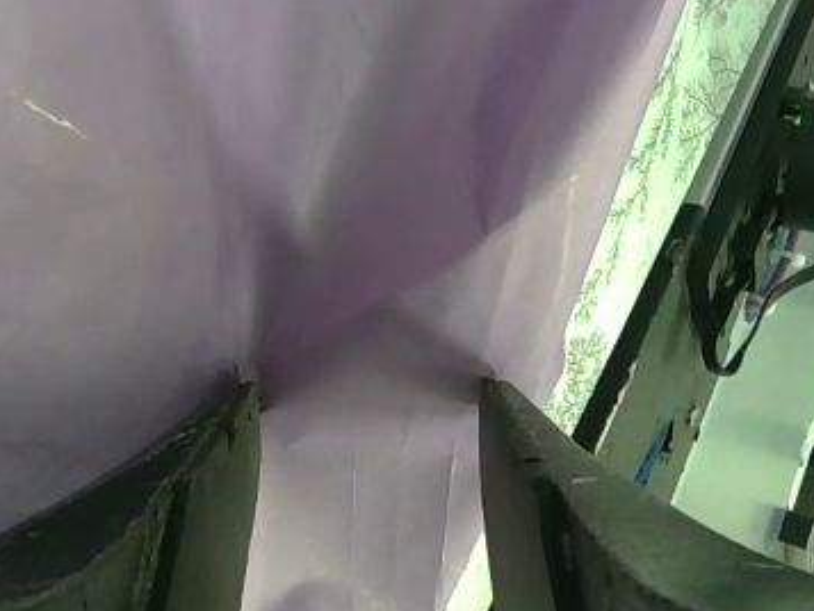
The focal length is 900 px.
| fingertip plane to the thin lilac-purple paper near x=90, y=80 (cm) | 1.3 |
| the thin lilac-purple paper L/R of the fingertips | left |
